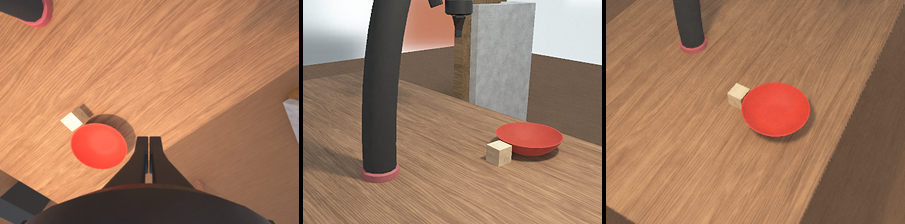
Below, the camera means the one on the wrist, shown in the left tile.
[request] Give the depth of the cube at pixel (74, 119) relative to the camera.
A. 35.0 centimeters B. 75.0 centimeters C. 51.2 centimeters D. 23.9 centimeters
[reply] A
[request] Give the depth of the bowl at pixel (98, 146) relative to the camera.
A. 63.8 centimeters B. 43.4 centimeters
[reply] B
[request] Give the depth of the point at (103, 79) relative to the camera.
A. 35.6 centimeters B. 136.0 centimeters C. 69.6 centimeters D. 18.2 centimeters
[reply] A
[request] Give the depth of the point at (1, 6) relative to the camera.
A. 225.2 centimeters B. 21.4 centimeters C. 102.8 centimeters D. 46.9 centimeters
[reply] B
